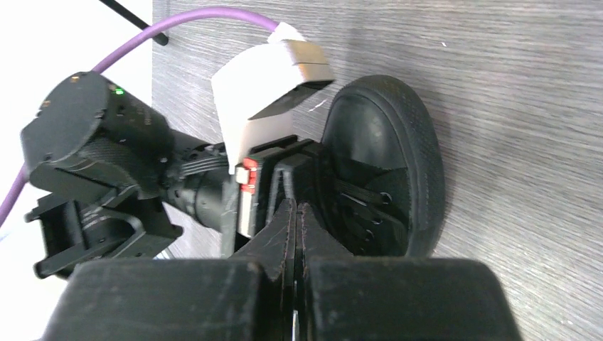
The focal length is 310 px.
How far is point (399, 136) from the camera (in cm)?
17.4
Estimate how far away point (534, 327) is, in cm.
17.2
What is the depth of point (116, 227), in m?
0.22
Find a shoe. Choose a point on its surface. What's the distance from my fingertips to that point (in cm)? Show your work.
Where the fingertips would meet: pixel (296, 206), depth ≈ 14.9 cm
Shoe: pixel (380, 140), depth ≈ 18.0 cm
Ahead = object depth − fingertip depth = 18.0 − 14.9 = 3.1 cm
Right of the fingertips ≈ 4.8 cm
Down from the fingertips ≈ -3.5 cm
Total distance = √(ahead² + right² + down²) = √(3.1² + 4.8² + (-3.5)²) = 6.7 cm
